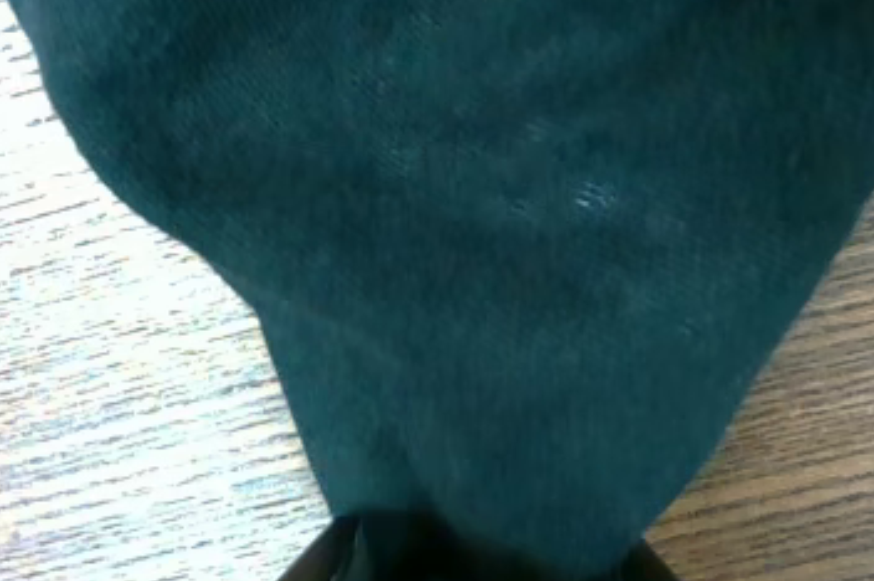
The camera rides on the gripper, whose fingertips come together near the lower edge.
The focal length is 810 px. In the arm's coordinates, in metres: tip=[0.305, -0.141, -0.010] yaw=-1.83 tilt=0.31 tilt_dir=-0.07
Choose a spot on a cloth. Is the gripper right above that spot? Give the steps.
Cloth: at (500, 70)
Where the gripper would land: (478, 556)
Offset right in the image ~ 0.002 m
Offset up in the image ~ 0.055 m
Image right, in the arm's axes = (cos(yaw), sin(yaw)) = (cos(-1.83), sin(-1.83)) = (-0.256, -0.967)
Image up, in the arm's axes = (-sin(yaw), cos(yaw)) = (0.967, -0.256)
Move = offset right * image right + offset up * image up = 0.002 * (-0.256, -0.967) + 0.055 * (0.967, -0.256) = (0.053, -0.016) m
Target = tip + move = (0.305, -0.141) + (0.053, -0.016) = (0.358, -0.157) m
Distance to move = sqrt(0.053**2 + (-0.016)**2) = 0.055 m
Lined up (within 0.02 m)? 0.055 >= 0.02, so no
